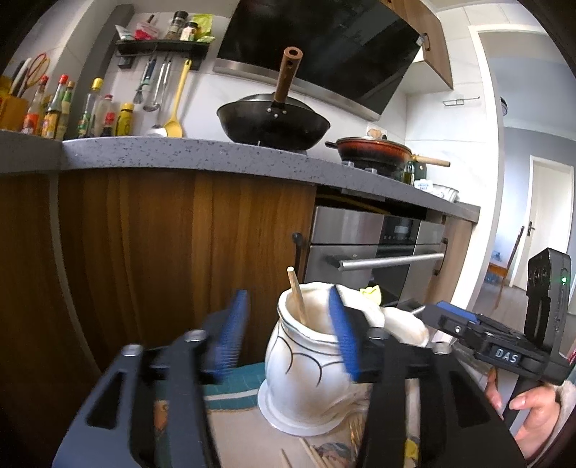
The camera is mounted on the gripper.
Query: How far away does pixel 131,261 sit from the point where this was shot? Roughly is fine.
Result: approx. 29 cm
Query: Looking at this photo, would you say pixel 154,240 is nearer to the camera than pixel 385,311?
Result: no
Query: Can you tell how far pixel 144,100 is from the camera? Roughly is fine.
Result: approx. 59 cm
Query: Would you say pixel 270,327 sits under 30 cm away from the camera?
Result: no
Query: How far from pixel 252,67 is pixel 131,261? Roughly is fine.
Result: approx. 86 cm
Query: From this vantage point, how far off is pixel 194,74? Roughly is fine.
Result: approx. 68 cm
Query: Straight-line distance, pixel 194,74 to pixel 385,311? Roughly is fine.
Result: approx. 102 cm
